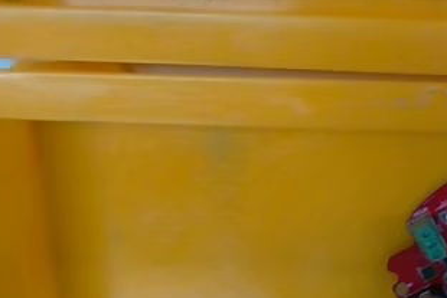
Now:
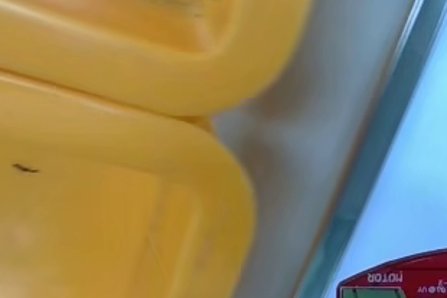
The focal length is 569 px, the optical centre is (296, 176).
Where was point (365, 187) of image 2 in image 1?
out of view
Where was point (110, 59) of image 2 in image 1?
out of view
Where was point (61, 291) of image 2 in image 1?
out of view
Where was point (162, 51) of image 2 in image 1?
out of view
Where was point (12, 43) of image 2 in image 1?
out of view
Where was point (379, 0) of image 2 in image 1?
out of view
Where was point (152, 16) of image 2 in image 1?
out of view
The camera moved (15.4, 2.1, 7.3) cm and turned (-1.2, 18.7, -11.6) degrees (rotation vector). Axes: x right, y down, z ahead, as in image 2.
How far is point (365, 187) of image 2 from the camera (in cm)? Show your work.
In image 1: out of view, so can't triangulate
Depth by eye ≈ 20.2 cm
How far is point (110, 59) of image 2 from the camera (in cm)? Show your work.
In image 1: out of view, so can't triangulate
Depth by eye ≈ 12.5 cm
